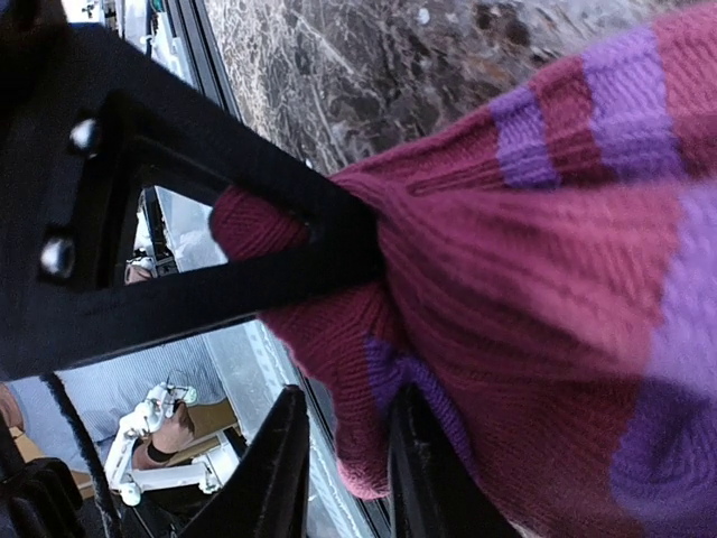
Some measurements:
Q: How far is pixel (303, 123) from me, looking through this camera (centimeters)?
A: approximately 11 centimeters
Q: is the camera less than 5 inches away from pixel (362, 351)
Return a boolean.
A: true
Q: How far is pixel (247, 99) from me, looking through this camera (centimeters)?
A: approximately 14 centimeters
